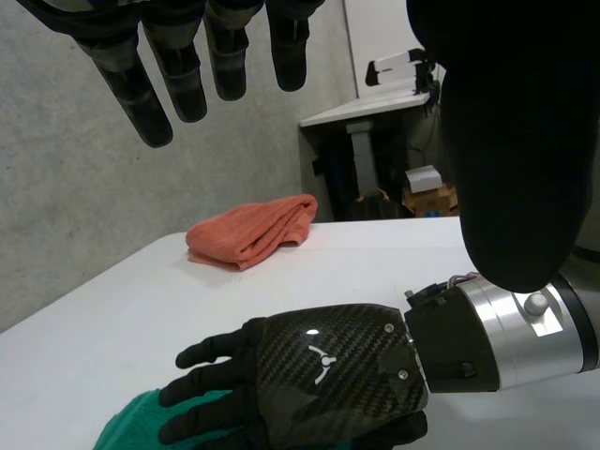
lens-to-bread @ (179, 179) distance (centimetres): Not found
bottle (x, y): Bottle not found
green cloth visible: Yep
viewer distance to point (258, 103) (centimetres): 143.0
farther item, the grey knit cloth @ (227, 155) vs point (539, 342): No grey knit cloth in view
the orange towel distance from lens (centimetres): 66.1
